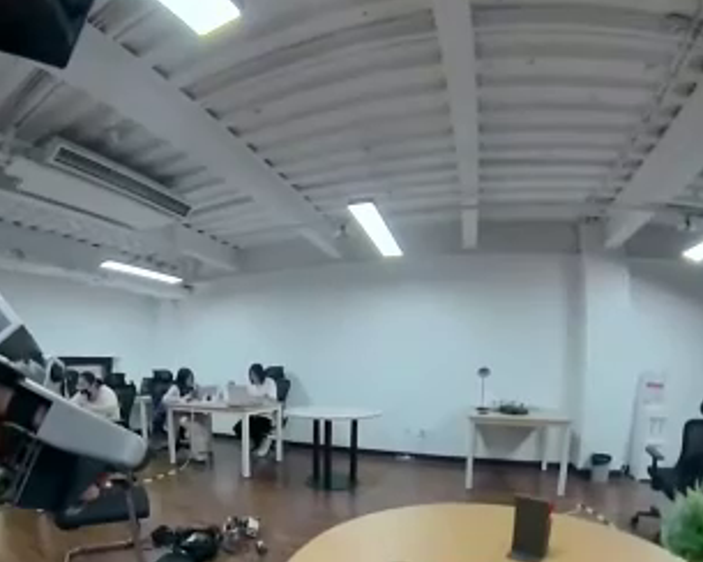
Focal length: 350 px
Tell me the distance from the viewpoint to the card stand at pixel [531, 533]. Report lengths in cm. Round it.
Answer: 61 cm
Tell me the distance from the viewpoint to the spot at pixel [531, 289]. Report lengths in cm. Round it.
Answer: 407 cm
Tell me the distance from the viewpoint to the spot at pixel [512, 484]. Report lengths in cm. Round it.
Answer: 298 cm
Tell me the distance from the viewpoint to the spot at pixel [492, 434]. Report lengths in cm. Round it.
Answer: 379 cm
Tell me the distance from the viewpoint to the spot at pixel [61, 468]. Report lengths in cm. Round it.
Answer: 19 cm
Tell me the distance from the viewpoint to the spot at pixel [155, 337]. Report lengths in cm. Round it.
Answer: 584 cm
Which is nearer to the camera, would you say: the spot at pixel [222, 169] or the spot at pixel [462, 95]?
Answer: the spot at pixel [462, 95]
